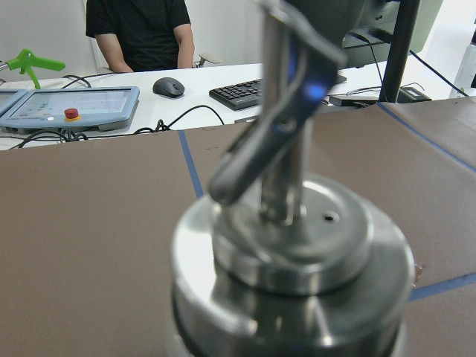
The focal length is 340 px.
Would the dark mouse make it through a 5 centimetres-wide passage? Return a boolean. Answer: False
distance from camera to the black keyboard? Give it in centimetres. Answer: Approx. 96.4 centimetres.
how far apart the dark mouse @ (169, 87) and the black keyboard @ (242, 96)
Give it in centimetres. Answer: Approx. 22.1 centimetres.
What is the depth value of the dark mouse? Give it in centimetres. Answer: Approx. 100.8 centimetres.
